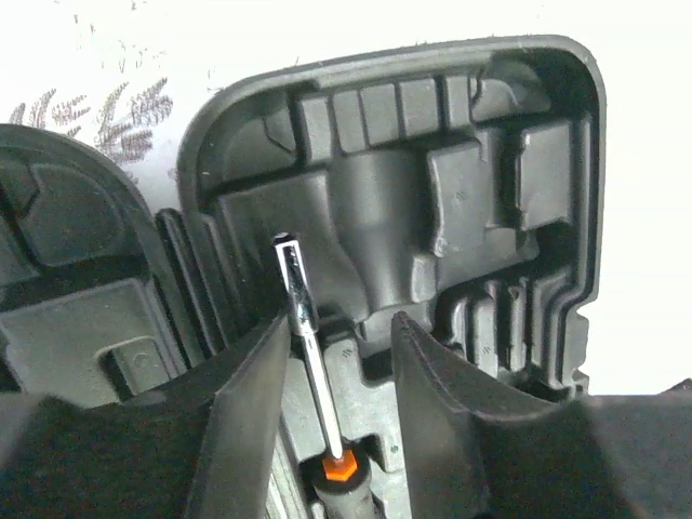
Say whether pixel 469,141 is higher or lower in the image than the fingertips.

Pixel 469,141 is higher in the image.

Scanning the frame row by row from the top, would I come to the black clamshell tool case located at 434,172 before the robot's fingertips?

Yes.

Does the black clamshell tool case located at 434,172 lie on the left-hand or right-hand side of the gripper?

The black clamshell tool case located at 434,172? right.

